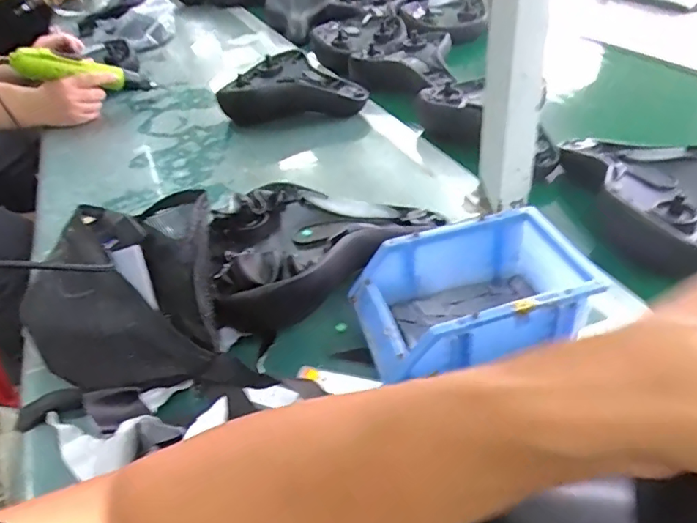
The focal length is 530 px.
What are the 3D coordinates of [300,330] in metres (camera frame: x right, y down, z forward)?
(-0.044, 0.064, 0.493)

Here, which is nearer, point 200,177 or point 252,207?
point 252,207

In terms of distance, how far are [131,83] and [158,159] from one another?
34.0 cm

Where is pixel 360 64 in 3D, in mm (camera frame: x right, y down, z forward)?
(23, -379, 1026)

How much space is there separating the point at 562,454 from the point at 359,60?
961mm

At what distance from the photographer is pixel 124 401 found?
42.6cm

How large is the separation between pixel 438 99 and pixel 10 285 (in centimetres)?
88.3

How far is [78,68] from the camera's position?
1001 millimetres

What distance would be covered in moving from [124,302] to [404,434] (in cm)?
34.3

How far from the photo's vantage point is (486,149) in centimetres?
57.5

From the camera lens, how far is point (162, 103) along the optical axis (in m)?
1.106

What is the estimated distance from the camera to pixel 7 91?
39.59 inches

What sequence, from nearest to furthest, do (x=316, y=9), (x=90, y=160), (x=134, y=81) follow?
1. (x=90, y=160)
2. (x=134, y=81)
3. (x=316, y=9)

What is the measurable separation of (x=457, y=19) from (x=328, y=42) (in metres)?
0.356

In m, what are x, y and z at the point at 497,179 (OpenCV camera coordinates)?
(0.161, -0.089, 0.576)

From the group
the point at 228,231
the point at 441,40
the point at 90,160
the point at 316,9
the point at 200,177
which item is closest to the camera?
the point at 228,231

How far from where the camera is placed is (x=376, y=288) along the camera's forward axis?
0.483 m

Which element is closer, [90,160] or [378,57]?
[90,160]

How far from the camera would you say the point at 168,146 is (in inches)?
35.32

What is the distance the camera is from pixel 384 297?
497 mm

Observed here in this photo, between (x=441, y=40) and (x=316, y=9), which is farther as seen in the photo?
(x=316, y=9)

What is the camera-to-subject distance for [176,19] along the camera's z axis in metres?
1.550

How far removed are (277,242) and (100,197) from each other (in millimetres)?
369
